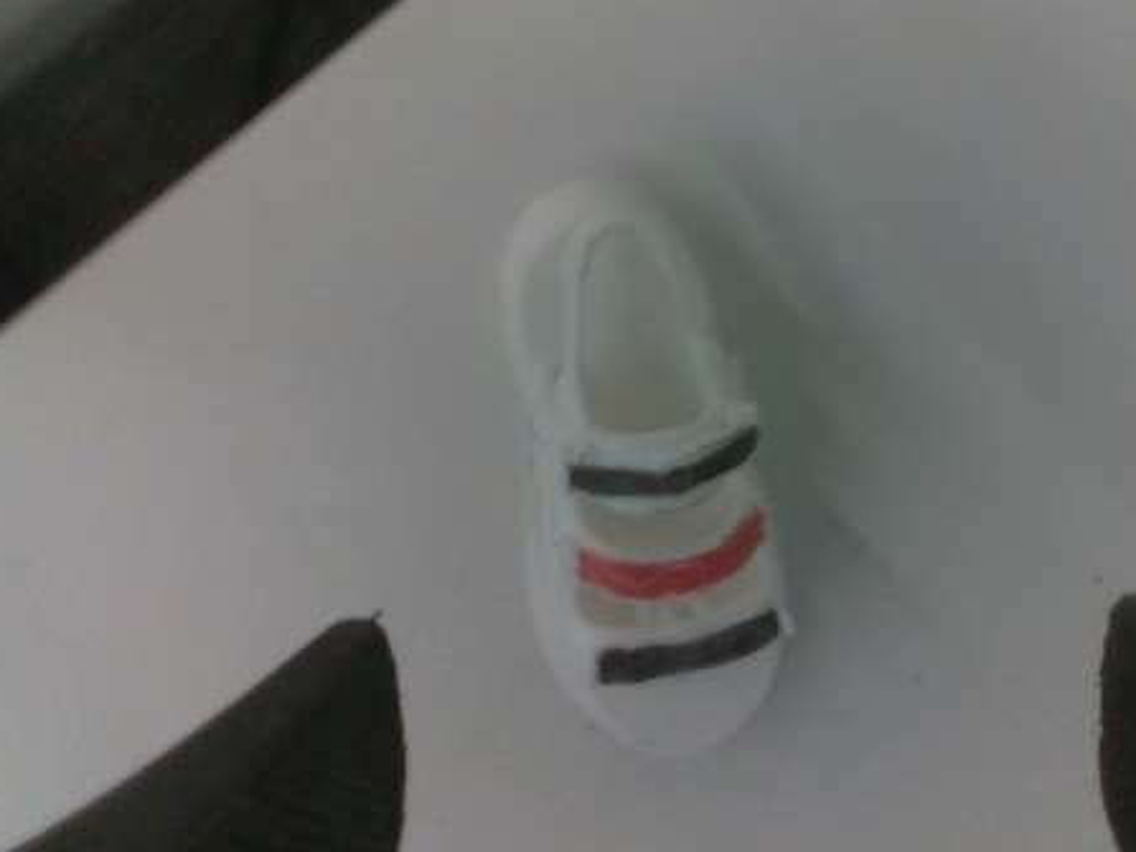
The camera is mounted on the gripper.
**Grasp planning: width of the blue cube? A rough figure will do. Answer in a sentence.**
I don't see a blue cube.

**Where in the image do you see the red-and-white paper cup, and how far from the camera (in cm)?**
No red-and-white paper cup in view, so I can't say.

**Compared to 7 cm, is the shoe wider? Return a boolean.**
false

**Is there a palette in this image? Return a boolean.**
false

